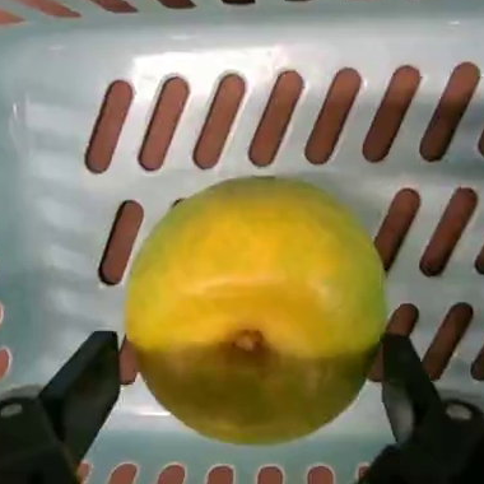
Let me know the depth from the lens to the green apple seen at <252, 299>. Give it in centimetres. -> The camera is 12.5 centimetres from the green apple seen at <252, 299>.
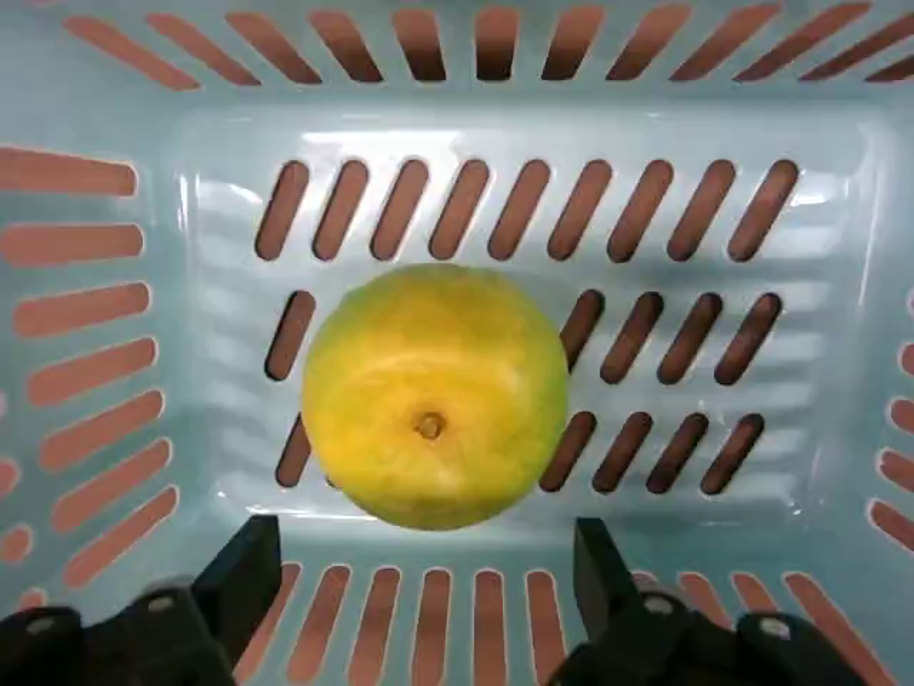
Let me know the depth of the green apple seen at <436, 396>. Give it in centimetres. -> The camera is 14.6 centimetres from the green apple seen at <436, 396>.
